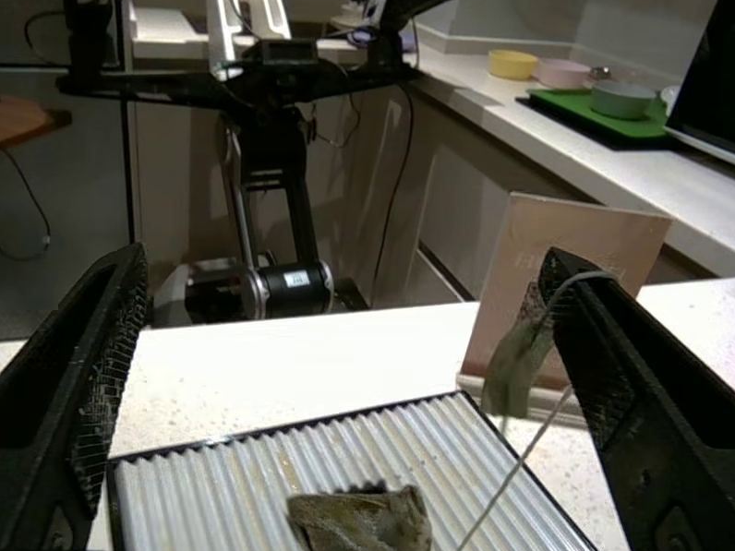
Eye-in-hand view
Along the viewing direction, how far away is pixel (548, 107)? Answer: about 1.242 meters
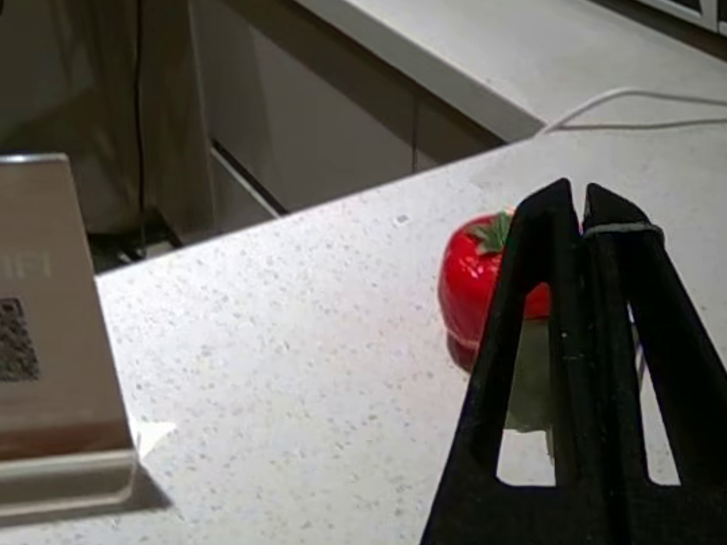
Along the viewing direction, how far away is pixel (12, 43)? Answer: about 1.679 meters
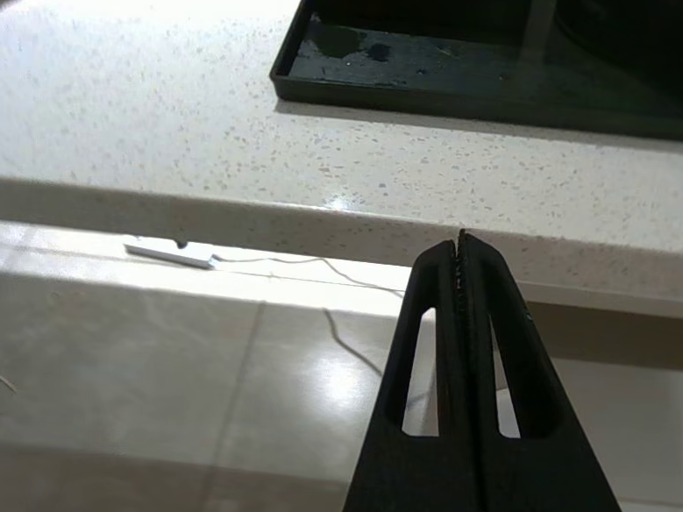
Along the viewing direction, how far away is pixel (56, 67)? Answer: about 0.358 meters
